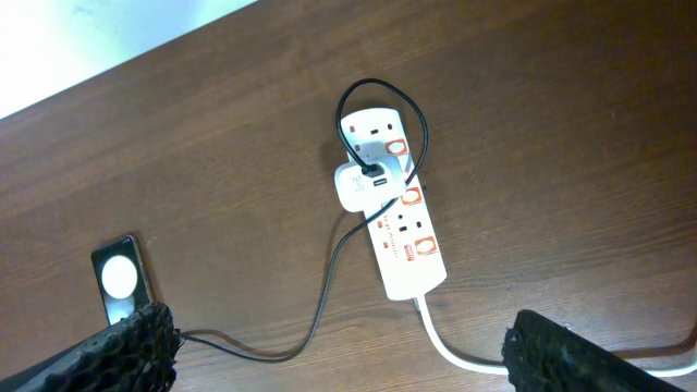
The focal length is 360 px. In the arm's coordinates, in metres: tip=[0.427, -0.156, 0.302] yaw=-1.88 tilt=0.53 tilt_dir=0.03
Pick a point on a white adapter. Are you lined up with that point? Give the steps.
White adapter: at (403, 234)
Going straight down, the gripper lands at: (398, 247)
Offset right in the image: about 0.005 m
Offset up in the image: about 0.014 m
Image right, in the arm's axes = (cos(yaw), sin(yaw)) = (cos(-1.88), sin(-1.88)) = (-0.304, -0.953)
Image up, in the arm's axes = (-sin(yaw), cos(yaw)) = (0.953, -0.304)
Move = offset right * image right + offset up * image up = 0.005 * (-0.304, -0.953) + 0.014 * (0.953, -0.304) = (0.012, -0.009) m
Goal = tip + move = (0.427, -0.156) + (0.012, -0.009) = (0.439, -0.165) m
Length of the move = sqrt(0.012^2 + (-0.009)^2) = 0.015 m
Lined up (within 0.02 m)? 0.015 < 0.02, so yes
